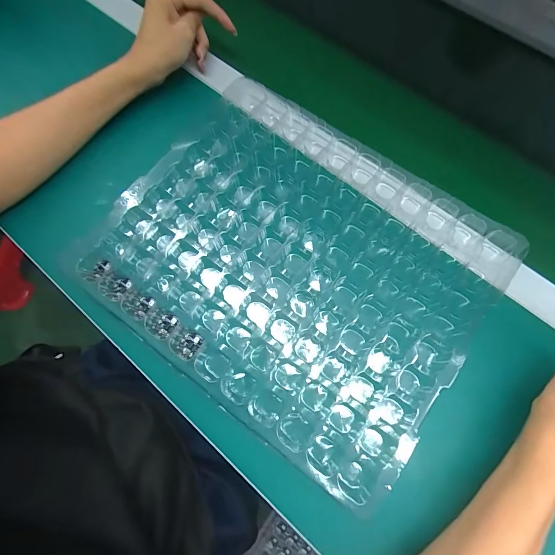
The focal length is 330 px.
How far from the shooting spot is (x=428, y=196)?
0.34 m

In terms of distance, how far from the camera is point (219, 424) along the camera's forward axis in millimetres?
313

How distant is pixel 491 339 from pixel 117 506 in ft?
1.29

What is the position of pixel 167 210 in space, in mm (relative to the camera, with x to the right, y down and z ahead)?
(-119, -72, 353)

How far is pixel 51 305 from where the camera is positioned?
40.92 inches

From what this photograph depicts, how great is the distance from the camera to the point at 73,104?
0.35 metres

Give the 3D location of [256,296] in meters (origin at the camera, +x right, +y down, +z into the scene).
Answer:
(-0.021, 0.019, 0.324)

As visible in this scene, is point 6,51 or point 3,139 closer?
point 3,139

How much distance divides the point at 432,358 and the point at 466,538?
0.452ft

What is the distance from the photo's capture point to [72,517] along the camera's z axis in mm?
259

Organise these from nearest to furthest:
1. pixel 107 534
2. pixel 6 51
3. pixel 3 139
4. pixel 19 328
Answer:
pixel 107 534, pixel 3 139, pixel 6 51, pixel 19 328

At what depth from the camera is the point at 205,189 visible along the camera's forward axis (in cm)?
36.0

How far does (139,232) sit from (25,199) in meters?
0.15

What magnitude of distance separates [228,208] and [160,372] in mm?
185

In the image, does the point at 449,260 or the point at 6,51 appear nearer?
the point at 449,260

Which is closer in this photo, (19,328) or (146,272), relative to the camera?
(146,272)

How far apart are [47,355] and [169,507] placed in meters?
0.28

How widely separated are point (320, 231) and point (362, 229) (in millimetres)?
46

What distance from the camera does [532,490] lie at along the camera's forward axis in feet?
0.77

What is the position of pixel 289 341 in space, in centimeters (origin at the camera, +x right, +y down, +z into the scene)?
(1.2, 6.3, 32.3)

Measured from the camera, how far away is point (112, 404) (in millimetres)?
385

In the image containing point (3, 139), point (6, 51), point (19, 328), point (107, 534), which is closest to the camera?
point (107, 534)

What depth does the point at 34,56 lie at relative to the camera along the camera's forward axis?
0.44 metres
